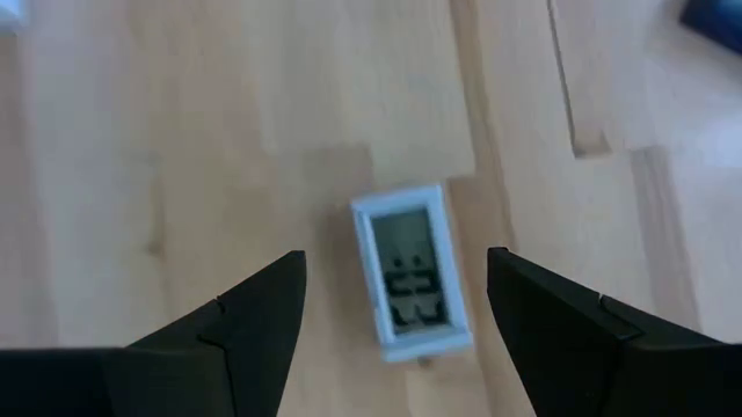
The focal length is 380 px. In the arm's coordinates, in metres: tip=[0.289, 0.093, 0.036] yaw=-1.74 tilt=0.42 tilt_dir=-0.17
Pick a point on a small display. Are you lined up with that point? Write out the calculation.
Small display: at (406, 249)
Going straight down, the gripper lands at: (395, 257)
Error right in the picture ≈ 0.004 m
Error up in the picture ≈ 0.003 m
Picture right, in the arm's axes = (cos(yaw), sin(yaw)) = (cos(-1.74), sin(-1.74)) = (-0.168, -0.986)
Picture up, in the arm's axes = (-sin(yaw), cos(yaw)) = (0.986, -0.168)
Move = error right × picture right + error up × picture up = 0.004 × (-0.168, -0.986) + 0.003 × (0.986, -0.168) = (0.002, -0.004) m
Goal = tip + move = (0.289, 0.093) + (0.002, -0.004) = (0.291, 0.089) m
Length of the move = √(0.002² + (-0.004)²) = 0.004 m
Lined up (within 0.02 m)? 0.004 < 0.02, so yes
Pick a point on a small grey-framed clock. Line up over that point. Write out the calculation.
Small grey-framed clock: at (400, 218)
Going straight down, the gripper lands at: (395, 257)
Error right in the picture ≈ 0.001 m
Error up in the picture ≈ 0.015 m
Picture right, in the arm's axes = (cos(yaw), sin(yaw)) = (cos(-1.74), sin(-1.74)) = (-0.168, -0.986)
Picture up, in the arm's axes = (-sin(yaw), cos(yaw)) = (0.986, -0.168)
Move = error right × picture right + error up × picture up = 0.001 × (-0.168, -0.986) + 0.015 × (0.986, -0.168) = (0.015, -0.004) m
Goal = tip + move = (0.289, 0.093) + (0.015, -0.004) = (0.304, 0.089) m
Length of the move = √(0.015² + (-0.004)²) = 0.016 m
Already lined up (within 0.02 m)? 0.016 < 0.02, so yes
